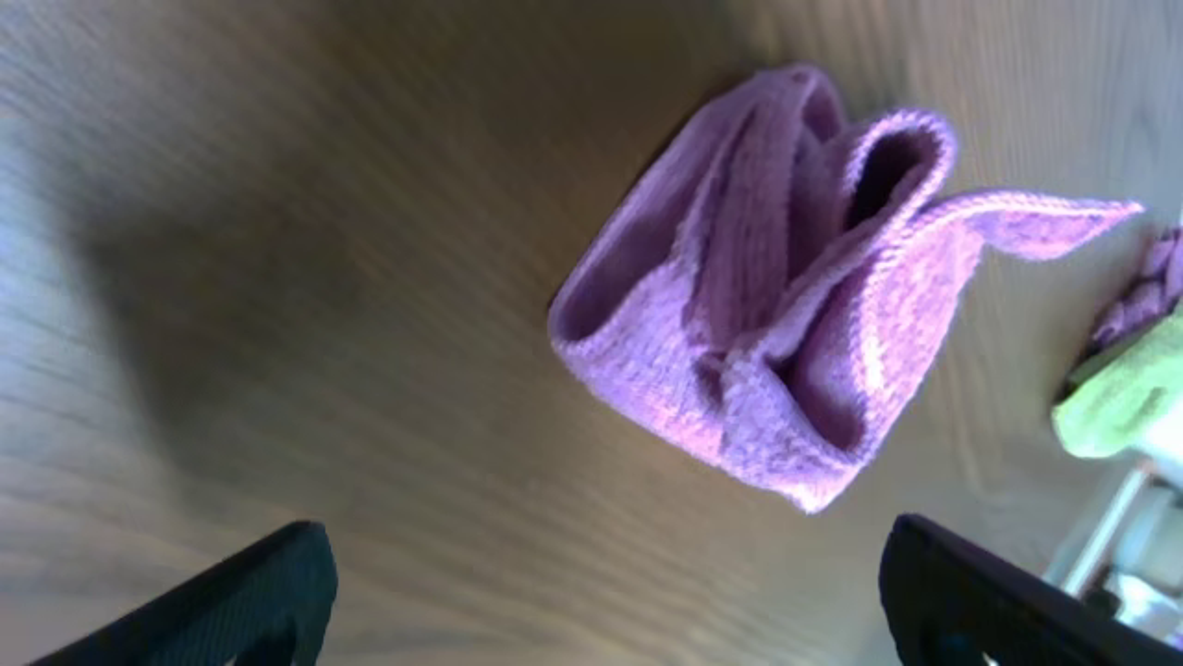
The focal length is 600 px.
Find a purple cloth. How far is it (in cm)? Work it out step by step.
Pixel: (753, 308)
Opposite edges: (641, 422), (949, 132)
Size in pixels = sqrt((949 - 641)^2 + (422 - 132)^2) = 423 px
True size: about 10.6 cm
Distance from the camera = focal length * true size / size in pixels = 600 * 10.6 / 423 = 15.0 cm
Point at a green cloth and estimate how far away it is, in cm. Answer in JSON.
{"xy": [1128, 380], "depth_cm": 49.1}
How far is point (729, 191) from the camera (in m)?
0.150
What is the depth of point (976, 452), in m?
0.444
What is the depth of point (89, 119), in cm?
9.3
